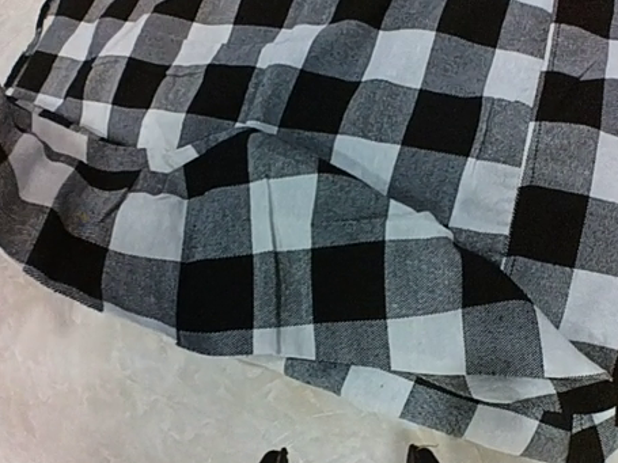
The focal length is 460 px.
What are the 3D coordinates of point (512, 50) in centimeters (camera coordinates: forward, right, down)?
(25.1, 12.4, -11.2)

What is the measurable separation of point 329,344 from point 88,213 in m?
0.171

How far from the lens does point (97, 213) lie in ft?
0.905

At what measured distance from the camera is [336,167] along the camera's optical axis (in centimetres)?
25.1

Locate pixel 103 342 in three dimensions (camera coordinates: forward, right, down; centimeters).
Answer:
(30.9, -15.0, 8.0)

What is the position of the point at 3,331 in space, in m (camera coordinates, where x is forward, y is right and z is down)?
(0.348, -0.275, 0.089)

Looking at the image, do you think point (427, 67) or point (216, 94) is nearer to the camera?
point (427, 67)

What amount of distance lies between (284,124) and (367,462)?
20.8 cm

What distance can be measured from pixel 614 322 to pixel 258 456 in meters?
0.219

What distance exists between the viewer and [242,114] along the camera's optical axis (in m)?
0.296

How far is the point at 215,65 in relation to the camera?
306mm

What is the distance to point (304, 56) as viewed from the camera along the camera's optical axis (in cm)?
27.9

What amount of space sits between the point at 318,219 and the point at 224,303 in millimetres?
70

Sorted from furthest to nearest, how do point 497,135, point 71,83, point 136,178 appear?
point 71,83 > point 136,178 > point 497,135

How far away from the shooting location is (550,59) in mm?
242

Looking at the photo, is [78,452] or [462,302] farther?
[78,452]

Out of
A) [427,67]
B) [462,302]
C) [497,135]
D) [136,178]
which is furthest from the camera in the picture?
[136,178]

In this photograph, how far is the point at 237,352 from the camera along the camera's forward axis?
247 mm

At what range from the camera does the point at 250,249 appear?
0.252 metres

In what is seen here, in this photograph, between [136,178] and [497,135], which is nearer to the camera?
[497,135]

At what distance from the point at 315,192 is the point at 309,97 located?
0.240 ft

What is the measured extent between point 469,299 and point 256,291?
0.366 ft

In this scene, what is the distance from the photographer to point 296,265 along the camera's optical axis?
0.803ft
